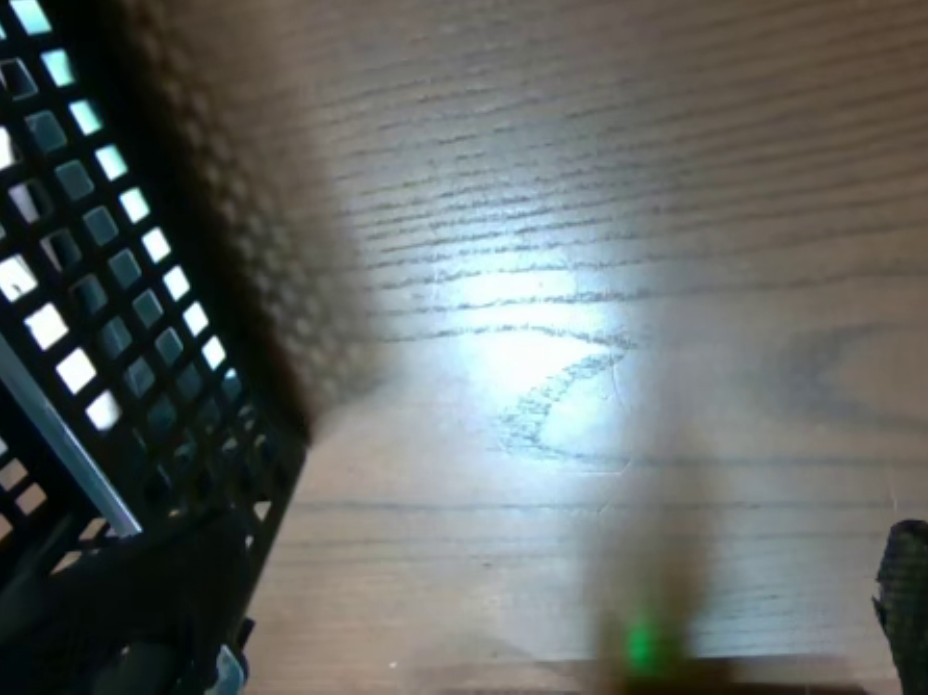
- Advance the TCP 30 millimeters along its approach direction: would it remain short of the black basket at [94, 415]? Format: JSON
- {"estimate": true}
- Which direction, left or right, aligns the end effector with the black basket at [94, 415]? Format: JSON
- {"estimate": "left"}
